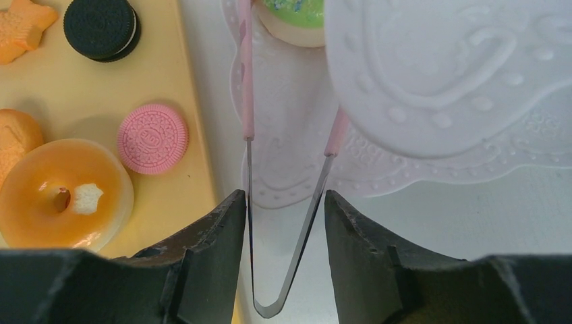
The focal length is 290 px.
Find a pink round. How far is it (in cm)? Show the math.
Pixel: (154, 131)
Opposite edges: (128, 115), (176, 163)
Span in pixels = √((176 − 128)² + (163 − 115)²) = 68 px
Actual span ≈ 4.4 cm
Depth = focal length × actual span / span in pixels = 290 × 4.4 / 68 = 18.8 cm
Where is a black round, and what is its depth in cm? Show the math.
Pixel: (100, 20)
Opposite edges: (64, 31), (139, 31)
Span in pixels = 139 − 64 = 75 px
Actual span ≈ 4.7 cm
Depth = focal length × actual span / span in pixels = 290 × 4.7 / 75 = 18.2 cm
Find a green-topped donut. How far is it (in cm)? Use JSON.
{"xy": [301, 13], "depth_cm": 15.7}
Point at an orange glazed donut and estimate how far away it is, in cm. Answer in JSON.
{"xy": [66, 192], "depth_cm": 15.6}
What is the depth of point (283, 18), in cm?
16.2
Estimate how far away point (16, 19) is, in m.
0.19
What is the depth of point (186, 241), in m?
0.08
